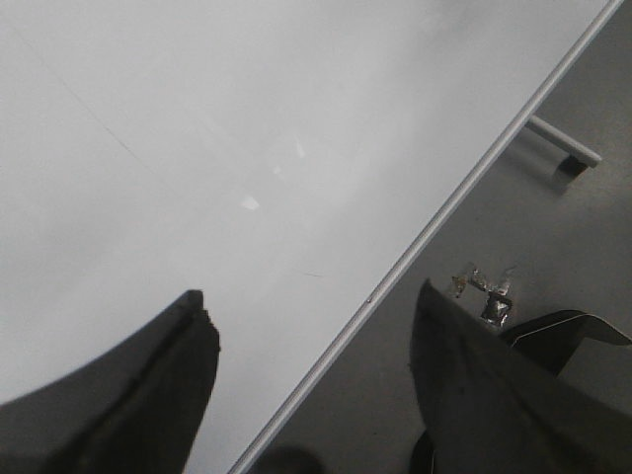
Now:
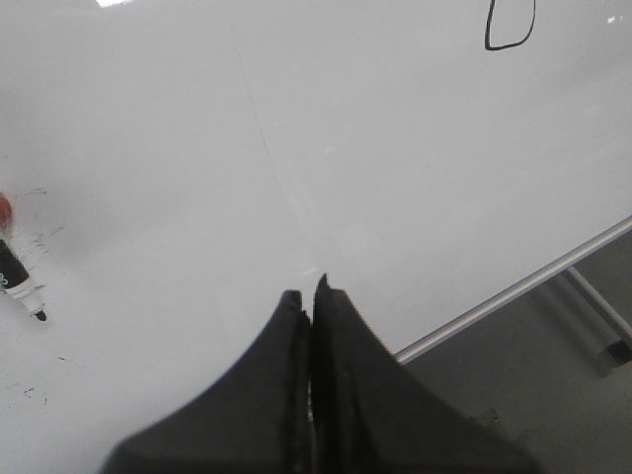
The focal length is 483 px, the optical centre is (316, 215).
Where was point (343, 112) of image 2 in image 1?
[211, 61]
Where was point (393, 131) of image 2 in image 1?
[285, 61]
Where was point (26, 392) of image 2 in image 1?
out of view
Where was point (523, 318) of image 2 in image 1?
hidden
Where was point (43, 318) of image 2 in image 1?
out of view
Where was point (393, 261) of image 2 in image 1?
[338, 205]
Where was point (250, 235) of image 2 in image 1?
[158, 255]
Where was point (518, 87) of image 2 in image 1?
out of view
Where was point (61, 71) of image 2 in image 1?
out of view
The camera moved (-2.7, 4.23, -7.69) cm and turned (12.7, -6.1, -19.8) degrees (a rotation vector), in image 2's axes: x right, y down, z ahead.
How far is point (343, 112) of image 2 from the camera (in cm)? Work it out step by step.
In image 1: (211, 61)
Lens distortion: small
Corrected for the turn = (211, 61) rotated by (-12.7, 6.1, 19.8) degrees = (304, 156)
Disparity in y = 156 - 112 = 44 px
Pixels from centre = 156 - 215 = -59 px
Depth = (focal length · move down - pixels from centre · move ahead) / disparity = (483 · 4.23 - (-59) · (-7.69)) / 44 = (2043.09 - 453.71) / 44 = 1589.38 / 44 = 36.1 cm
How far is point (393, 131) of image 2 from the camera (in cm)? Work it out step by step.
In image 1: (285, 61)
Lens distortion: small
Corrected for the turn = (285, 61) rotated by (-12.7, 6.1, 19.8) degrees = (370, 178)
Disparity in y = 178 - 131 = 47 px
Pixels from centre = 178 - 215 = -37 px
Depth = (focal length · move down - pixels from centre · move ahead) / disparity = (483 · 4.23 - (-37) · (-7.69)) / 47 = (2043.09 - 284.53) / 47 = 1758.56 / 47 = 37.4 cm
